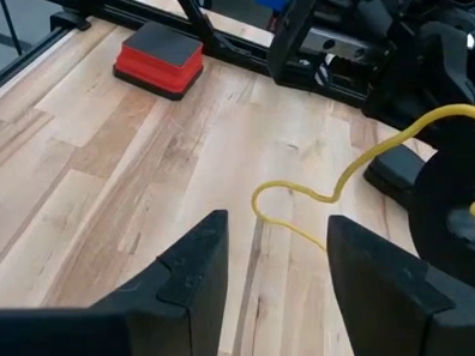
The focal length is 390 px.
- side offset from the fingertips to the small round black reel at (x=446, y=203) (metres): right: 0.08
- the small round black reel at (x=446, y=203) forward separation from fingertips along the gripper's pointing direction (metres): 0.06
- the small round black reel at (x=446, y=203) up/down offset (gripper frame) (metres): down: 0.02
